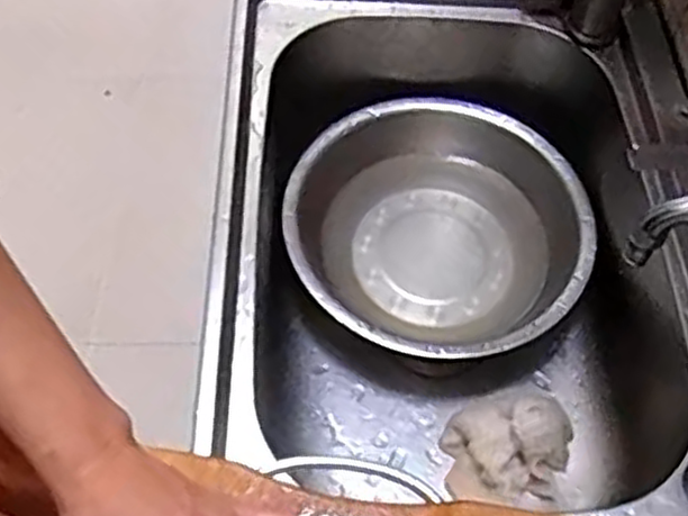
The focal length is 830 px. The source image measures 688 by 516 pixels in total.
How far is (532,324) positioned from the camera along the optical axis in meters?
0.682

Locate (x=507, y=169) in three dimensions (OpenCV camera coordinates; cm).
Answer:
(16.5, -8.9, 81.4)

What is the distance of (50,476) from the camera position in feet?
1.323

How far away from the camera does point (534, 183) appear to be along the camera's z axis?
2.610 feet

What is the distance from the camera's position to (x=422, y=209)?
0.818 m

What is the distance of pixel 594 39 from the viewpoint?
72.3cm

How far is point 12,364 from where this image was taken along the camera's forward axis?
407 millimetres

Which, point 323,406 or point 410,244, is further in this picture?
point 410,244

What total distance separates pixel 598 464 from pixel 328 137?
381mm

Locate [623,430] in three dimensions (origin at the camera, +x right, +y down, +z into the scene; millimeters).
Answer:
(242, 149, 698)

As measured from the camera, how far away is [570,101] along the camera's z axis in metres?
0.775

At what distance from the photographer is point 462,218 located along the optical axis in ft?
2.659

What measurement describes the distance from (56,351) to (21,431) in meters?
0.041

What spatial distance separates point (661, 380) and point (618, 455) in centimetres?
7.7

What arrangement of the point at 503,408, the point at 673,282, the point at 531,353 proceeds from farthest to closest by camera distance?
1. the point at 531,353
2. the point at 503,408
3. the point at 673,282

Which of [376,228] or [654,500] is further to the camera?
[376,228]

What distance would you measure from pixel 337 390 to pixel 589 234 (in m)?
0.264

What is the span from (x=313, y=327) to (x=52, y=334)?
1.191ft

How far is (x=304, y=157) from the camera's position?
0.751 meters

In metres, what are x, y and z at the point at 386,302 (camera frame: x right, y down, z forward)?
(0.041, 0.042, 0.774)

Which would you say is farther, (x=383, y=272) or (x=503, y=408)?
(x=383, y=272)

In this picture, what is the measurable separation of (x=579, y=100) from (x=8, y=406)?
22.41 inches

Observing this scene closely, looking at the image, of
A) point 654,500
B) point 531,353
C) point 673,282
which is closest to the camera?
point 654,500
